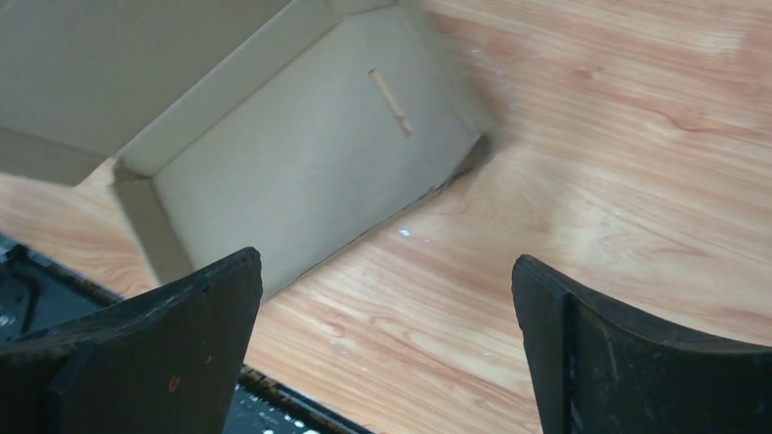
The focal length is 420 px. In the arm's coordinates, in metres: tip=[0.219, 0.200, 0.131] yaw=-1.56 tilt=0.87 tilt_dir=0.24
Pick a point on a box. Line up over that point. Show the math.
Box: at (286, 142)
Spot straight below the gripper: (443, 230)
Error right in the image ≈ -0.109 m
Error up in the image ≈ 0.060 m
Image right, in the arm's axes = (cos(yaw), sin(yaw)) = (cos(-1.56), sin(-1.56)) = (0.011, -1.000)
Image up, in the arm's axes = (-sin(yaw), cos(yaw)) = (1.000, 0.011)
Move = error right × image right + error up × image up = -0.109 × (0.011, -1.000) + 0.060 × (1.000, 0.011) = (0.059, 0.110) m
Target = tip + move = (0.219, 0.200) + (0.059, 0.110) = (0.278, 0.310) m
Length of the move = √(0.059² + 0.110²) = 0.125 m
Lined up to begin with (within 0.02 m)? 0.125 ≥ 0.02, so no
